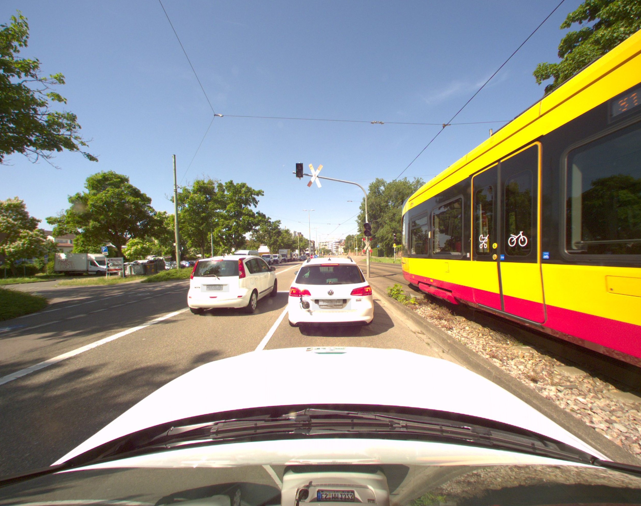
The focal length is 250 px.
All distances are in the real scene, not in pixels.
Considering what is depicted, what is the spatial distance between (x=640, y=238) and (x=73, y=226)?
28.7 meters

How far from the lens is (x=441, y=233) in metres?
5.92

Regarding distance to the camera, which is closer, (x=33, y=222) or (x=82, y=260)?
(x=33, y=222)

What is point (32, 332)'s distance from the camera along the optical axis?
18.8 ft

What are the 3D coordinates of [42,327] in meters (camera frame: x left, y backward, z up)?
(6.78, -6.15, -1.79)

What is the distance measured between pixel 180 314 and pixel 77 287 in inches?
743

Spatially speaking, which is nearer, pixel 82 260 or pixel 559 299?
pixel 559 299

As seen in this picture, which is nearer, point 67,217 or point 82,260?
point 67,217

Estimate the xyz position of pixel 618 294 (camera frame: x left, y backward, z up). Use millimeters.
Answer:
(-2776, -2285, -383)

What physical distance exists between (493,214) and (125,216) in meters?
26.0

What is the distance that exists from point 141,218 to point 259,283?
23.6 meters

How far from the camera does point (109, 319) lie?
6472mm

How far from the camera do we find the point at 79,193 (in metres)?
20.7

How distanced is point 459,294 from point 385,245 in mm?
49082

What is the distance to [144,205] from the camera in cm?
2535

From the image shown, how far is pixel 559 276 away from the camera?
290 centimetres

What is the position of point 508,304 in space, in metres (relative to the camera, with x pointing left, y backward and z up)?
(-2.86, -3.75, -0.76)

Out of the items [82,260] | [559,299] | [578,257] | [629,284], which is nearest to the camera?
[629,284]

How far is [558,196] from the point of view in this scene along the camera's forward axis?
541 centimetres

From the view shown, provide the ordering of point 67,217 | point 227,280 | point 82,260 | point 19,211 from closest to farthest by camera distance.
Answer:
point 227,280, point 67,217, point 19,211, point 82,260

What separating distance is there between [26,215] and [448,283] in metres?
45.5

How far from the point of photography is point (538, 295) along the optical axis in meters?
3.18

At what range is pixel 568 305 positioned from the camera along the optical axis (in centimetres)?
280
